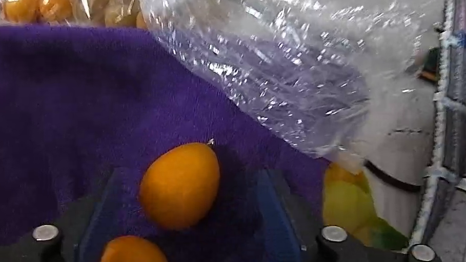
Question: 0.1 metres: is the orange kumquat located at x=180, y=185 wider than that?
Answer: No.

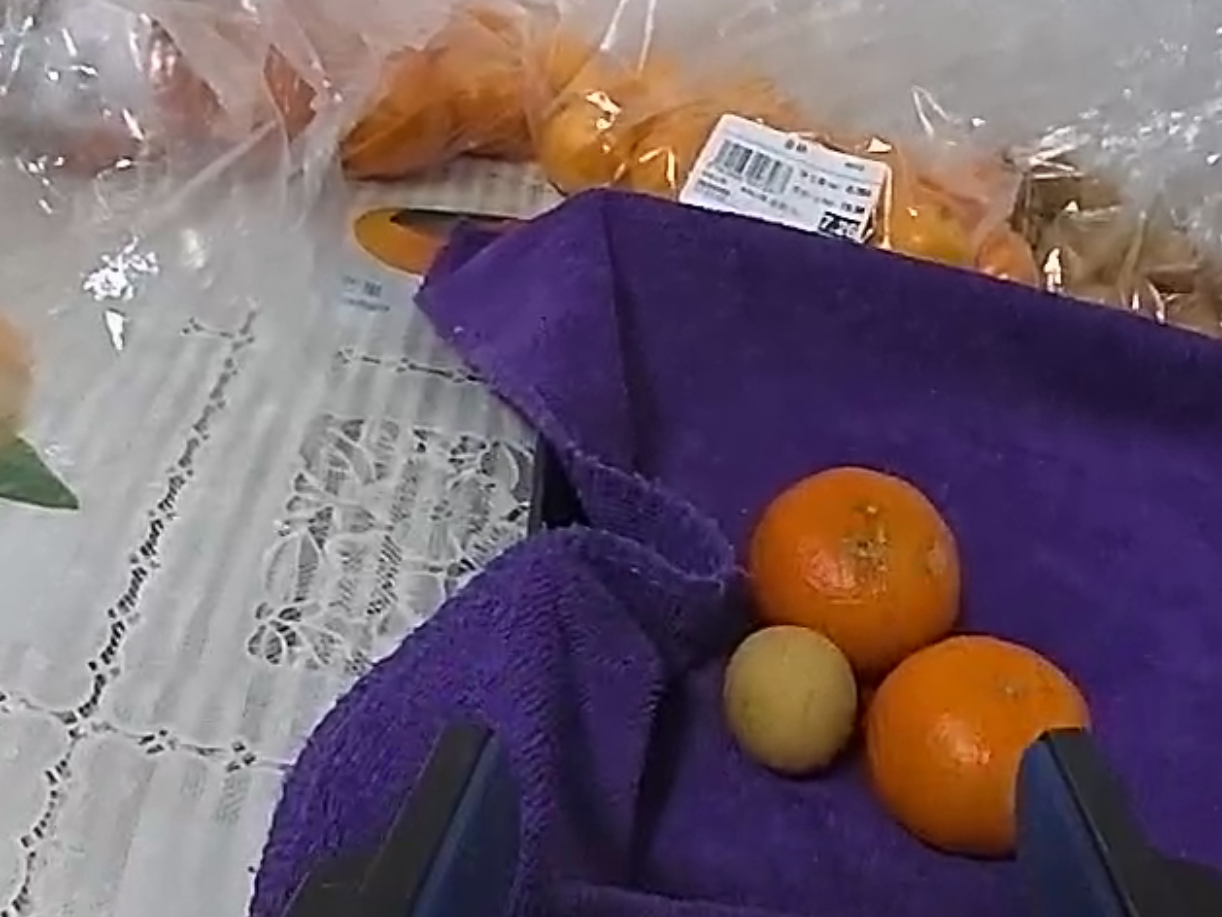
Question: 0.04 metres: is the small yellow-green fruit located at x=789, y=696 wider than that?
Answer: No.

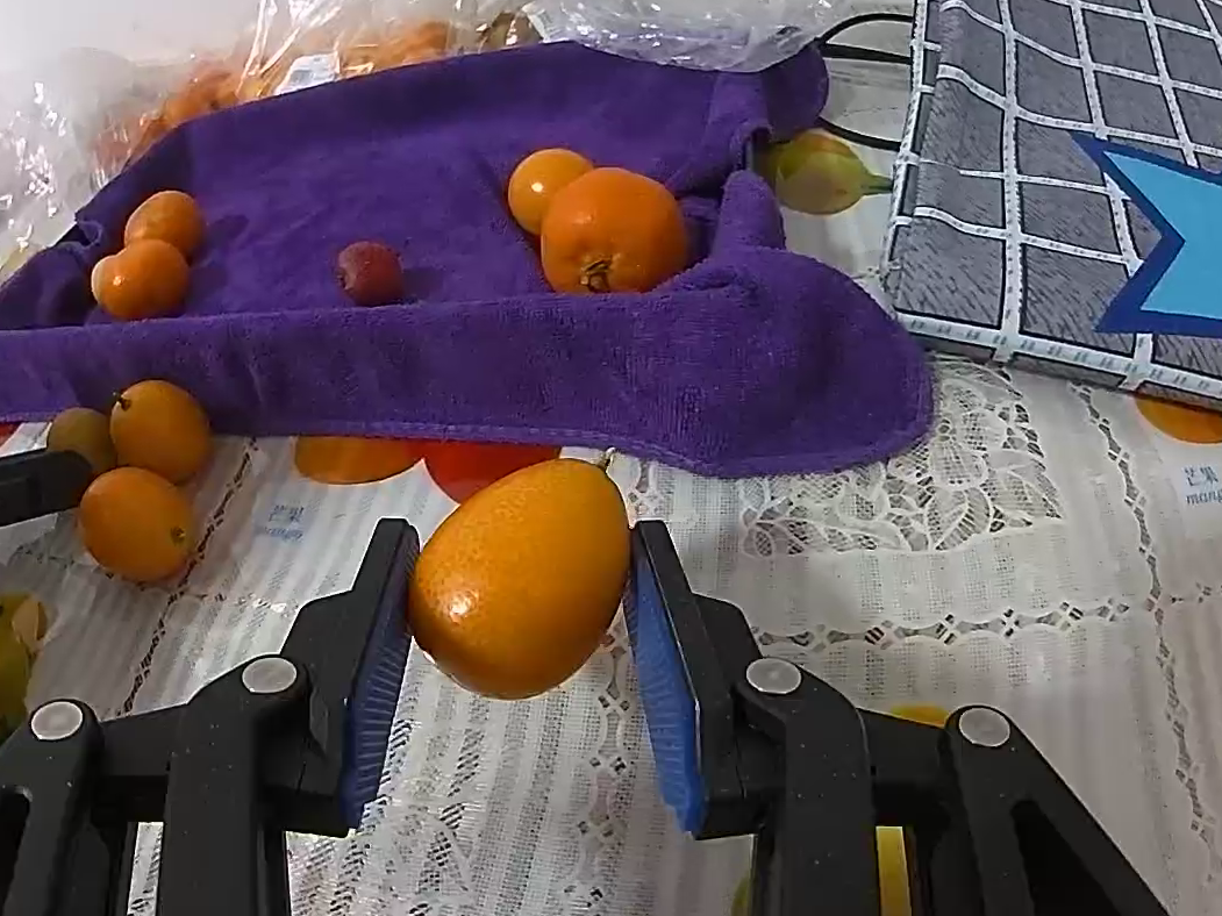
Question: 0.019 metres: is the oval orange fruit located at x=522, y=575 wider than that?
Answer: Yes.

